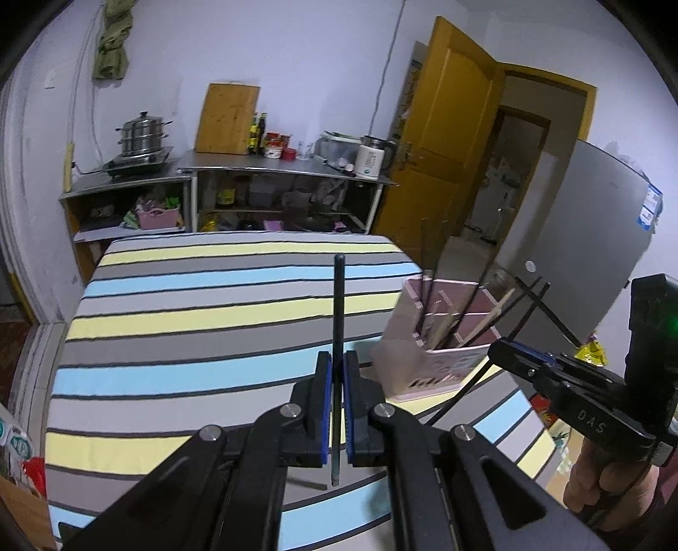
Which sits closer to the camera, the spot at (482,170) or the spot at (429,215), in this frame?
Answer:
the spot at (429,215)
How far is the spot at (369,412) from me, looking through this camera? No need to be exact. Spell it out.
Answer:
three inches
Could you estimate how far the spot at (218,129) is from the camera? No need to be exact. Spell it out.
Answer:
forty-five inches
